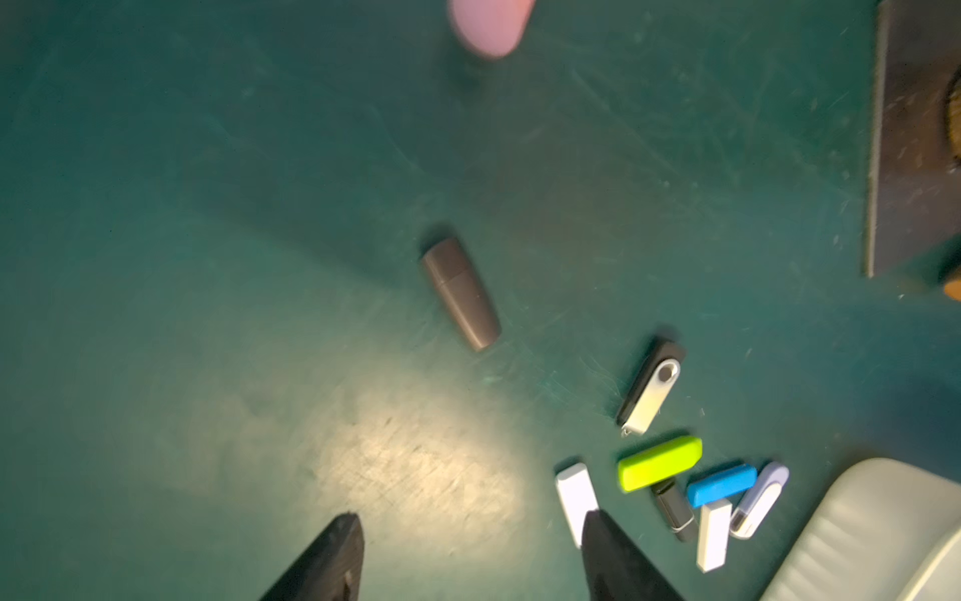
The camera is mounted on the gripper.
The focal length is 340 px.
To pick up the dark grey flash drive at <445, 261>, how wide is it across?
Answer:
roughly 2.0 centimetres
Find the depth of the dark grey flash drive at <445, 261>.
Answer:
Roughly 15.3 centimetres.
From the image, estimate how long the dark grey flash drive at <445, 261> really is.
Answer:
5.3 centimetres or so.
